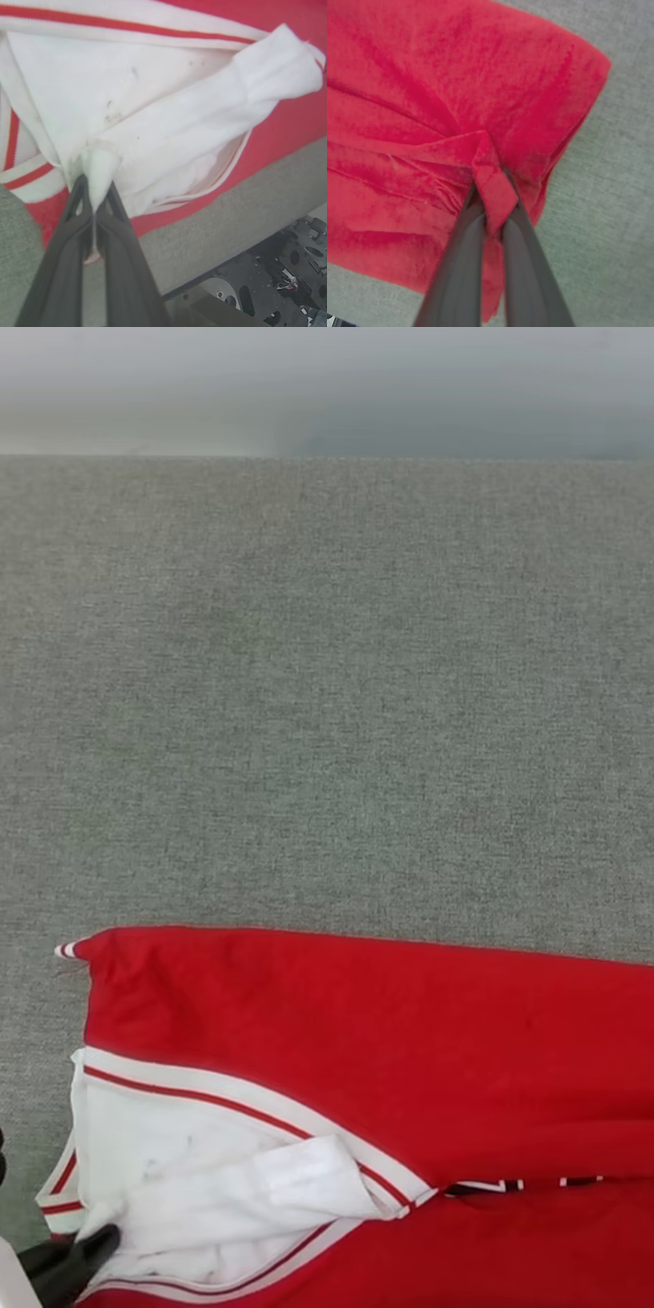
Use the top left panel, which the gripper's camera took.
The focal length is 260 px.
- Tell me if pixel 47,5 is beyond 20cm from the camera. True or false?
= false
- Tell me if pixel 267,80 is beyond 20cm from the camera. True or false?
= false
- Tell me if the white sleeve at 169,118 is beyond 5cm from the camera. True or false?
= true
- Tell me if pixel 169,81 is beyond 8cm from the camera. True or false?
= true
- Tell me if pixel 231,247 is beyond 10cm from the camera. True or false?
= true
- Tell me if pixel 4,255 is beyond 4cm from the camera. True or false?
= true
